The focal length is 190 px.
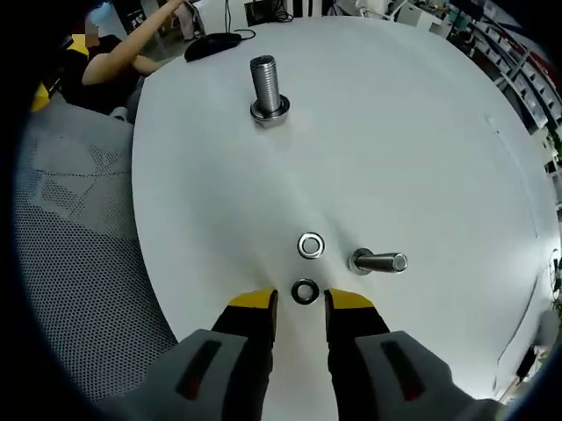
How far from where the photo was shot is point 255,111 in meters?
0.148

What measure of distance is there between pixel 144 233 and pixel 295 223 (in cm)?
15.0

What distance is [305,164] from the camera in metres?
0.150

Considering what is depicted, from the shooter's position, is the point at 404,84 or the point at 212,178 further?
the point at 404,84

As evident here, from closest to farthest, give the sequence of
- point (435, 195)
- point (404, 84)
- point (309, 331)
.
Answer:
1. point (309, 331)
2. point (435, 195)
3. point (404, 84)

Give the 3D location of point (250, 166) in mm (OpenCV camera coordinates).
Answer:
(-36, -37, 152)

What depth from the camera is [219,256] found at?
0.132 m

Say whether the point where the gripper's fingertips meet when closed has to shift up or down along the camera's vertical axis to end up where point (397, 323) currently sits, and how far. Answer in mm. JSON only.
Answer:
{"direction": "down", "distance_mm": 38}

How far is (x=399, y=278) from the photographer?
123 millimetres

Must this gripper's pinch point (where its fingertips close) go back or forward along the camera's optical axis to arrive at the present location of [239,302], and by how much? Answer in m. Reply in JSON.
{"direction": "back", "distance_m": 0.042}

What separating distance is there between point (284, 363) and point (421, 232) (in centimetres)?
15.8

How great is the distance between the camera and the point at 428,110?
0.559 ft

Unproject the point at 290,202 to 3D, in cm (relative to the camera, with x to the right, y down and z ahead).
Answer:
(-0.2, -0.6, 14.2)

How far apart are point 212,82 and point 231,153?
0.140 metres

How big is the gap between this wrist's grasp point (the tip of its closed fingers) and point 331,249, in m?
0.031

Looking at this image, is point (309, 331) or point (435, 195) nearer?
point (309, 331)

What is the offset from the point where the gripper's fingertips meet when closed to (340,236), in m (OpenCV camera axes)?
(0.024, -0.035, 0.006)

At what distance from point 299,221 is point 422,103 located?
23.2 cm

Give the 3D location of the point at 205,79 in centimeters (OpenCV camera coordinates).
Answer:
(-12.7, -18.9, 19.6)

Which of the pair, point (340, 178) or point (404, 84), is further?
point (404, 84)

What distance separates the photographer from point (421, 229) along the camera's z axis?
13.2 cm

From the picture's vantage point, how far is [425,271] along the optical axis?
123mm

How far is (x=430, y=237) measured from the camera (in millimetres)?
130

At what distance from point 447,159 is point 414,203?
8.8cm

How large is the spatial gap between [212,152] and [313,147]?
9.4 cm

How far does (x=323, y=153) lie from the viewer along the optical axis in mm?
153

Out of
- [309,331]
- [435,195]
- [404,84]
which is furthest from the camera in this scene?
[404,84]
